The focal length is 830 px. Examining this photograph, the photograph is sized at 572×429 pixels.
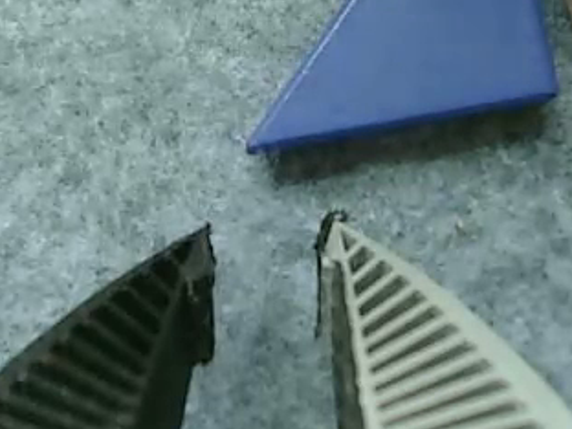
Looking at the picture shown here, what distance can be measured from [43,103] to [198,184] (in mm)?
31

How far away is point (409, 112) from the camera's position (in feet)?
0.409

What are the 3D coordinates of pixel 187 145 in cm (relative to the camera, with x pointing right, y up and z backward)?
(-1.7, 1.2, -13.8)

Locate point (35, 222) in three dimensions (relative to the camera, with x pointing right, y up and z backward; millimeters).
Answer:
(-43, -1, -142)

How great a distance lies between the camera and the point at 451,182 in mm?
134

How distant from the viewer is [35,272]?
0.142m

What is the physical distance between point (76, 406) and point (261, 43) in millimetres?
69

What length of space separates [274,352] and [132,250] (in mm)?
29

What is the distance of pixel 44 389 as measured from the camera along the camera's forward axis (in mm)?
94

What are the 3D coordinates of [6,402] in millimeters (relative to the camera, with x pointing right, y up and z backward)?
(-31, -20, -92)

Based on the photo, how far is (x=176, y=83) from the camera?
0.138 m

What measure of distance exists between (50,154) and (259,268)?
0.134 ft

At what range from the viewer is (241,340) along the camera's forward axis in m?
0.138

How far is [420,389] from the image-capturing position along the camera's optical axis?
8.9 cm

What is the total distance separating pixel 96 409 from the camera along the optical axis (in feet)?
0.304

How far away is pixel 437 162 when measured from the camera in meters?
0.134

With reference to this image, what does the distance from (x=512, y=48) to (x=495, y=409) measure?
2.34 inches

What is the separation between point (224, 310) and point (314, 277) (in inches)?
0.62
